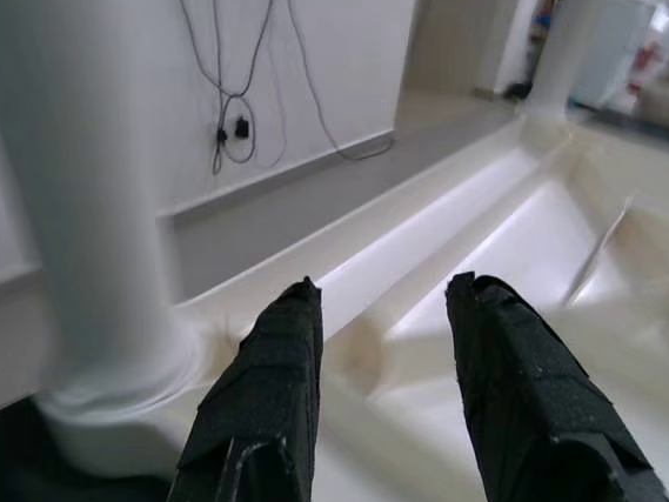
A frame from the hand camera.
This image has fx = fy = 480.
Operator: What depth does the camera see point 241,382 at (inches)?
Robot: Roughly 2.6 inches from the viewpoint.
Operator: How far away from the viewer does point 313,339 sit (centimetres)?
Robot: I'd say 8.5 centimetres.
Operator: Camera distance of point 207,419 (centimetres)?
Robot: I'd estimate 6.3 centimetres.
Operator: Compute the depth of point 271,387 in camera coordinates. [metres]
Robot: The depth is 0.066 metres.
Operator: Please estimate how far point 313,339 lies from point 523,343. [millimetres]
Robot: Best guess: 35 millimetres.
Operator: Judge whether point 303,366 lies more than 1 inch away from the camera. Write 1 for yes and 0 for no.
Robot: 1
